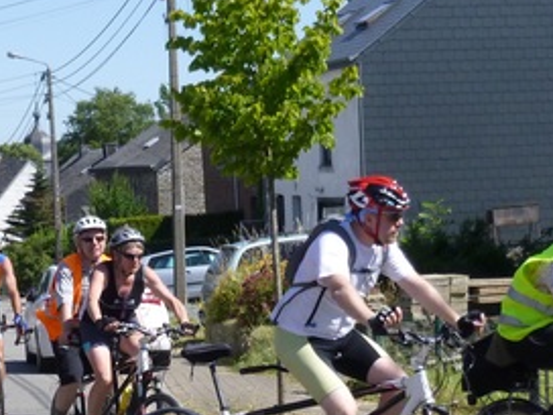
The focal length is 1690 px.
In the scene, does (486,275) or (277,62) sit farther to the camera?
(486,275)

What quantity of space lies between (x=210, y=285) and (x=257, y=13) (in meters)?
10.7

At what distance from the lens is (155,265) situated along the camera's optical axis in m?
38.0

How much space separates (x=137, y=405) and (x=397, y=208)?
3352 mm

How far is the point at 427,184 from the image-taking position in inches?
1777

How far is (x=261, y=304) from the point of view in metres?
22.0

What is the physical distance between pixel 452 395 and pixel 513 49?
3192 centimetres

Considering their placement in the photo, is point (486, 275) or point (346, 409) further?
point (486, 275)

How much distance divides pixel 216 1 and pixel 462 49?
28634 millimetres

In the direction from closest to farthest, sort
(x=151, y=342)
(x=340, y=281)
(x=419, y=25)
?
1. (x=340, y=281)
2. (x=151, y=342)
3. (x=419, y=25)

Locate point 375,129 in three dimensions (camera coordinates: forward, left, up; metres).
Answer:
(45.14, -2.62, 2.08)

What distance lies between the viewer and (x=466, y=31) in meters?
45.6

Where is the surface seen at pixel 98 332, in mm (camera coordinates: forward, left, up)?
(11254, 1193, -838)

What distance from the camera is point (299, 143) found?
58.3 ft

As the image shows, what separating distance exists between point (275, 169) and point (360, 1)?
33962 mm

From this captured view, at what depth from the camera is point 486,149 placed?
1792 inches

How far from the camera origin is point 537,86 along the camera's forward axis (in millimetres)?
45936

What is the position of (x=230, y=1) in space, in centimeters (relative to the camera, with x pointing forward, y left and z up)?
(1747, 47, 212)

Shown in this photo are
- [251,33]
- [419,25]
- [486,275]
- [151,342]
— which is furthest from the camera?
[419,25]

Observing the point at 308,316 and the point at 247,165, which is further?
the point at 247,165

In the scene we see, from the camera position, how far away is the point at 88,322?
443 inches

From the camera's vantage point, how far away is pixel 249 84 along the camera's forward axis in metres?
17.7

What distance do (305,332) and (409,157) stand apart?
37.1 m
